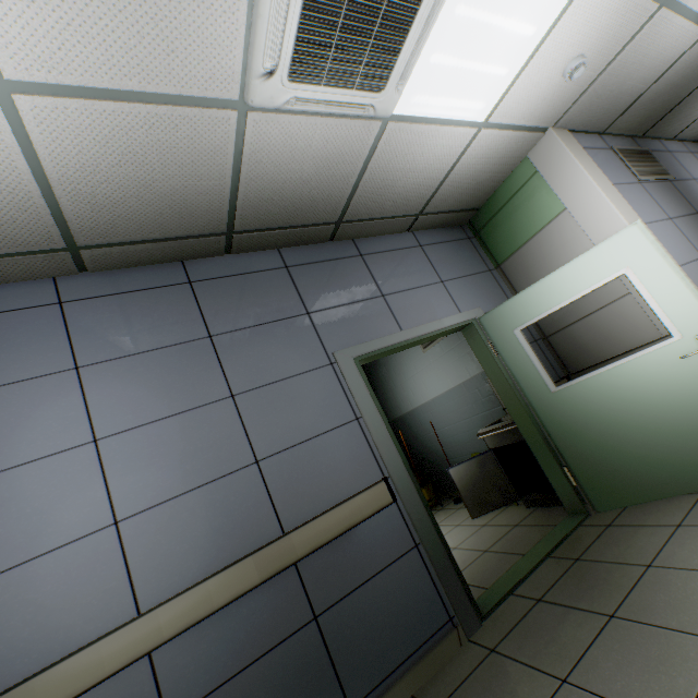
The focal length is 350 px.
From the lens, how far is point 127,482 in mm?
2035

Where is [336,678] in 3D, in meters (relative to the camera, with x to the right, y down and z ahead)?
(-0.07, 1.89, 2.00)

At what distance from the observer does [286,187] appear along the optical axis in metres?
2.54

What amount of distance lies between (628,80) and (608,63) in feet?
1.69

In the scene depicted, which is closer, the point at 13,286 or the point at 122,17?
the point at 122,17

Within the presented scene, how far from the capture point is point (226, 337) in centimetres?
263

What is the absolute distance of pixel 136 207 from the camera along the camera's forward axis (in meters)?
2.17

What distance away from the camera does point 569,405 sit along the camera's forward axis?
3.15 m

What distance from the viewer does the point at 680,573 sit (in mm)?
2023

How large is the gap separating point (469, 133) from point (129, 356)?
312cm

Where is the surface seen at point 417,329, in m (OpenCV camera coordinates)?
(0.65, -0.18, 3.32)

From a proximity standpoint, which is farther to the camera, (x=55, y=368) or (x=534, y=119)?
(x=534, y=119)

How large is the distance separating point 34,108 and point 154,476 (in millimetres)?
1908

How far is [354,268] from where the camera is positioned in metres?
3.40

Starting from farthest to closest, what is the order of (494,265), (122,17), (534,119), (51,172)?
(494,265), (534,119), (51,172), (122,17)

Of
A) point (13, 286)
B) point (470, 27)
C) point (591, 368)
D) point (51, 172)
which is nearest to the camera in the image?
point (51, 172)

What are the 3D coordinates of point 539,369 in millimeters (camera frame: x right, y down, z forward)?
(1784, 189, 3271)

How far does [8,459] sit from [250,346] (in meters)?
1.48

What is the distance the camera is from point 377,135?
250 centimetres

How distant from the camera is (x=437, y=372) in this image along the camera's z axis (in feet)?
18.0

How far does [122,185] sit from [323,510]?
7.70 feet

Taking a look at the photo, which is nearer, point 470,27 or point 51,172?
point 51,172

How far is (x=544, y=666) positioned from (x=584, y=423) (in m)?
1.93
